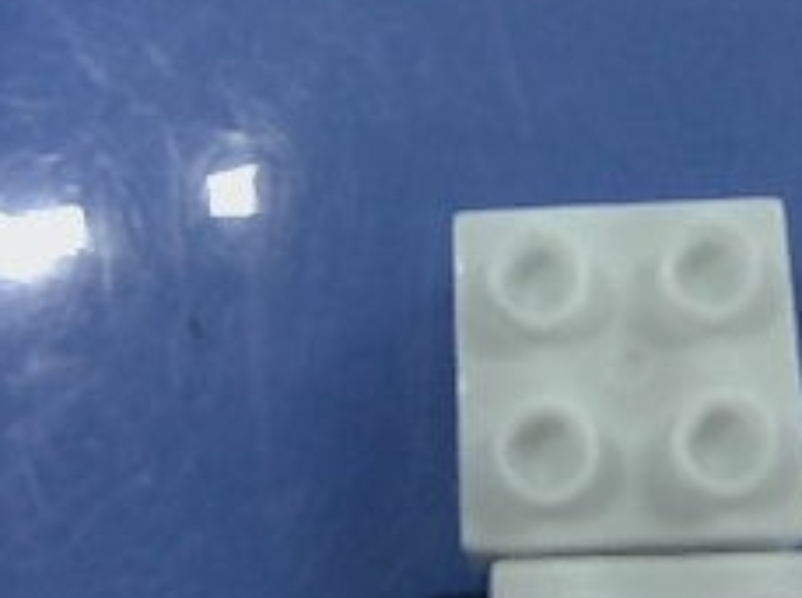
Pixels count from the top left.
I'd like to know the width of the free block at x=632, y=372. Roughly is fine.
3 centimetres.

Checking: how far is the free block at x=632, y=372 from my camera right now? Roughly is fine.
15 centimetres.

